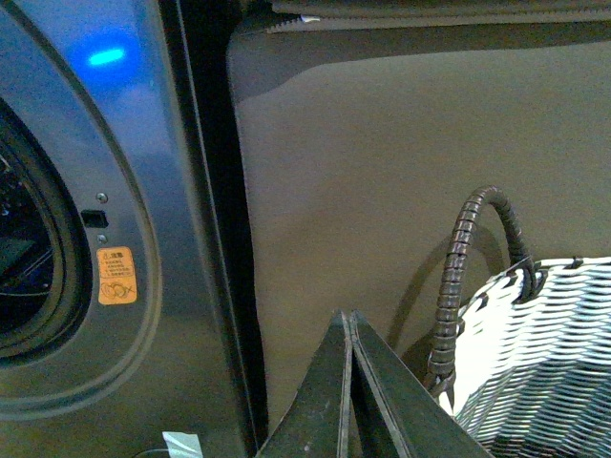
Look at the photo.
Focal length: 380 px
Prompt: is the washing machine at pixel (143, 191) closer than 50 centimetres to the camera
A: No
B: Yes
Response: B

Prompt: Please tell me the depth of the white-grey woven basket at pixel (544, 353) as seen from the camera.
A: 34.4 centimetres
B: 56.5 centimetres
C: 92.7 centimetres
Response: A

Prompt: Estimate depth: the dark wrapped handle at pixel (458, 278).
A: 9.4 centimetres
B: 19.0 centimetres
Response: B

Prompt: The white-grey woven basket at pixel (544, 353) and the point at (514, 272): distance?
A: 13.1 centimetres
B: 26.6 centimetres
Response: A

Prompt: Need depth of the point at (514, 272) from the camera.
A: 129.2 centimetres
B: 58.9 centimetres
C: 12.2 centimetres
D: 26.8 centimetres
Response: D

Prompt: Which is the more distant of the point at (278, 289) and the point at (120, 409)?
A: the point at (120, 409)
B: the point at (278, 289)
Response: A

